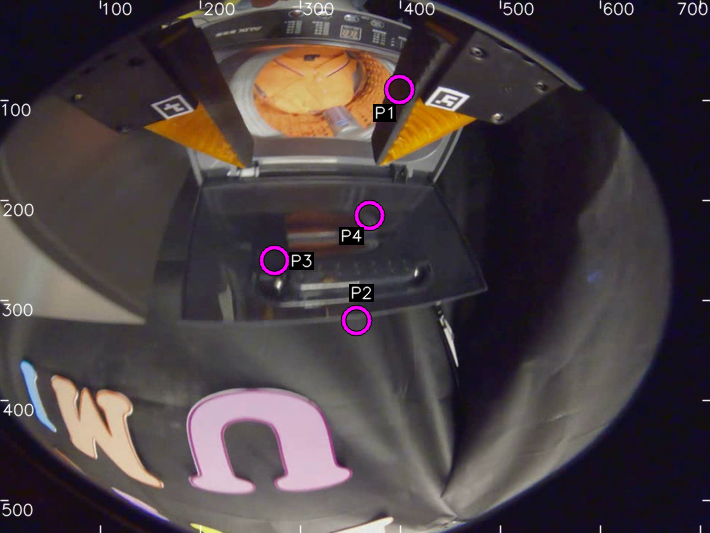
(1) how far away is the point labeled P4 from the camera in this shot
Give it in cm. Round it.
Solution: approximately 32 centimeters
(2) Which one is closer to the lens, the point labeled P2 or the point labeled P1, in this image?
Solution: the point labeled P1
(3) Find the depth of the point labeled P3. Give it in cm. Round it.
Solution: approximately 25 centimeters
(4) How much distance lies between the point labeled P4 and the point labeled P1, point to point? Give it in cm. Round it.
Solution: approximately 24 centimeters
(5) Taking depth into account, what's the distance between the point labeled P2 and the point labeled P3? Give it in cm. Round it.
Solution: approximately 28 centimeters
